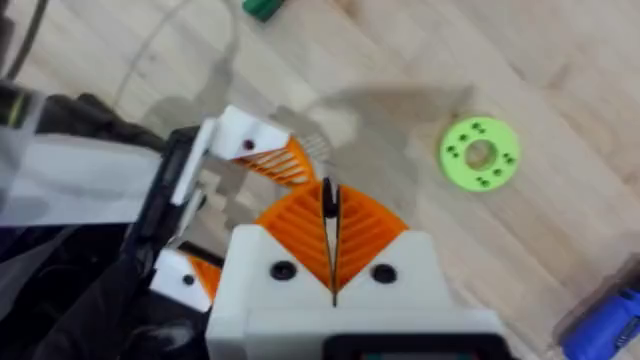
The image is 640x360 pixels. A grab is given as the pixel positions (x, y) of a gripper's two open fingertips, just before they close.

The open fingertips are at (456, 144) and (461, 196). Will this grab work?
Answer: No

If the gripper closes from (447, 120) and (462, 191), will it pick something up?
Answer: Yes

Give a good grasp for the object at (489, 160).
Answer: [[455, 192], [474, 154]]

